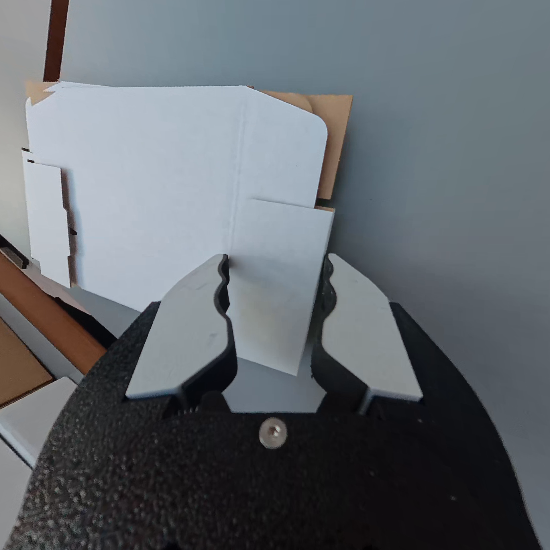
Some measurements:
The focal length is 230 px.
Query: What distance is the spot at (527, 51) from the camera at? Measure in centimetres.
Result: around 9.8cm
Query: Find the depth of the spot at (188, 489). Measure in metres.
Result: around 0.041m
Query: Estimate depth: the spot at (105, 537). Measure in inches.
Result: around 1.4in
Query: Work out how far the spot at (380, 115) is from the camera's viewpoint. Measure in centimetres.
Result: around 12.1cm
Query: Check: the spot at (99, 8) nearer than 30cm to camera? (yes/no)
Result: yes
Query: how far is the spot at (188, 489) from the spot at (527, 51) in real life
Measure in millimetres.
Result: around 190mm
